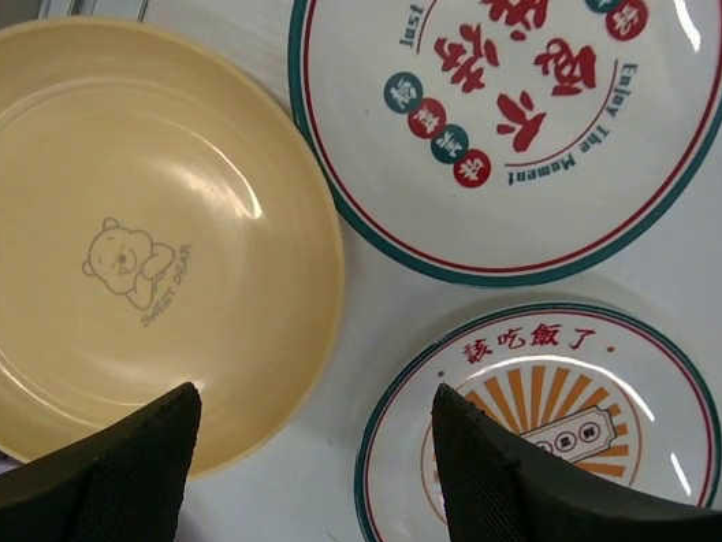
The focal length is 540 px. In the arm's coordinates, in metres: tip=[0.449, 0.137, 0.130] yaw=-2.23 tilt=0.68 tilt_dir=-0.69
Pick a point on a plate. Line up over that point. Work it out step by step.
Plate: at (119, 225)
Going straight down, the gripper lands at: (315, 329)
Gap right in the picture ≈ -0.089 m
Gap up in the picture ≈ 0.045 m
Picture right, in the arm's axes = (cos(yaw), sin(yaw)) = (cos(-2.23), sin(-2.23)) = (-0.612, -0.790)
Picture up, in the arm's axes = (-sin(yaw), cos(yaw)) = (0.790, -0.612)
Move = gap right * picture right + gap up * picture up = -0.089 * (-0.612, -0.790) + 0.045 * (0.790, -0.612) = (0.090, 0.043) m
Goal = tip + move = (0.449, 0.137) + (0.090, 0.043) = (0.539, 0.180) m
Length of the move = sqrt(0.090^2 + 0.043^2) = 0.100 m
Lined up already (within 0.02 m)? 0.100 >= 0.02, so no
